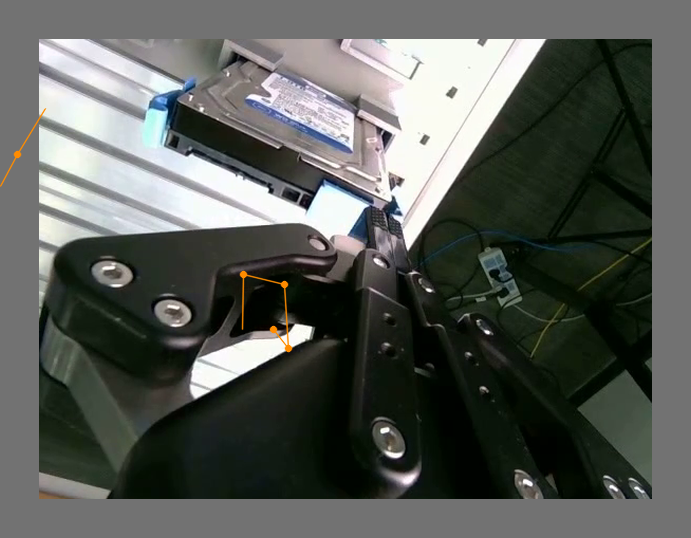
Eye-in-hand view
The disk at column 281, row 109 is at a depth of 21.6 cm.
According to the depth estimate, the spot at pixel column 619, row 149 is 112.9 cm from the camera.
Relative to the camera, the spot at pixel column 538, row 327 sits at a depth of 146.0 cm.
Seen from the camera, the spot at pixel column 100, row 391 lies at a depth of 6.8 cm.
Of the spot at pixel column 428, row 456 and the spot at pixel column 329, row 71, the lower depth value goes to the spot at pixel column 428, row 456.
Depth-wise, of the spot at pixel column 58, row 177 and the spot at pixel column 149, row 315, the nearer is the spot at pixel column 149, row 315.
